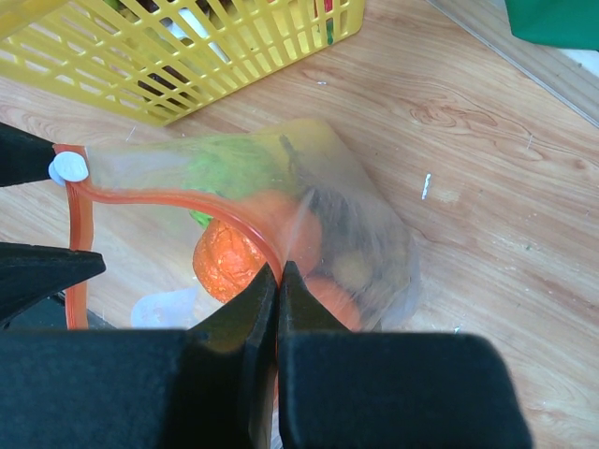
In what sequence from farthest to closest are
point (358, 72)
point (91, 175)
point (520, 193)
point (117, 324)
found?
point (117, 324), point (358, 72), point (520, 193), point (91, 175)

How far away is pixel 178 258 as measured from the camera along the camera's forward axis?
411 millimetres

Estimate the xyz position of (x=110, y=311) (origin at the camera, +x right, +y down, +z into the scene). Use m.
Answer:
(-0.218, 0.106, 0.424)

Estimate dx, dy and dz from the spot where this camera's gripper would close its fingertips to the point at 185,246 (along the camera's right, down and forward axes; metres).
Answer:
(-0.119, 0.008, 0.261)

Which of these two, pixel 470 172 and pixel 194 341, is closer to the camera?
pixel 194 341

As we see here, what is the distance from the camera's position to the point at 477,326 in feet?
1.111

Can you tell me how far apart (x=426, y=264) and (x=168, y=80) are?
0.292m

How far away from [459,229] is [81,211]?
314 mm

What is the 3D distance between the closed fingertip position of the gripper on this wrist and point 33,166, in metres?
0.148

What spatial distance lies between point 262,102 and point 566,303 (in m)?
0.358

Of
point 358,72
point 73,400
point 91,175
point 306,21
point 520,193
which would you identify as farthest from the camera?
point 358,72

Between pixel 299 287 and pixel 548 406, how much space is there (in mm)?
339

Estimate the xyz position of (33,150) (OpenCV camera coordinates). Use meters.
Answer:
(-0.135, -0.037, 0.184)

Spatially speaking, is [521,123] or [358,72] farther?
[358,72]

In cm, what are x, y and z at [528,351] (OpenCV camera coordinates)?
(21.1, 11.8, 32.8)

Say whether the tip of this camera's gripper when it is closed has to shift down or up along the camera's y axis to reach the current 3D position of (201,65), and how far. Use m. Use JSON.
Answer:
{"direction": "up", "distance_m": 0.152}

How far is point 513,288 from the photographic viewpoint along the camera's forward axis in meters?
0.335

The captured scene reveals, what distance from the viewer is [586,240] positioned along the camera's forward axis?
0.325 meters

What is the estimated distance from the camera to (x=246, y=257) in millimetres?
191

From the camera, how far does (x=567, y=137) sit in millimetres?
336

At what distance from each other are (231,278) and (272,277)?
0.079m

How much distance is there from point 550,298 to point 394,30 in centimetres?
30.5

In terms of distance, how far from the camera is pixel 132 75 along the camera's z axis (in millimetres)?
287

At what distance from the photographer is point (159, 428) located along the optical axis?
1.15 inches

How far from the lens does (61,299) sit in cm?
44.2

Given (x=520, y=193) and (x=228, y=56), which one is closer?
(x=228, y=56)

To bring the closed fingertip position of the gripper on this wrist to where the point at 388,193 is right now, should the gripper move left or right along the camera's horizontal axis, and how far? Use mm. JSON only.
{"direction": "right", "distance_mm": 99}
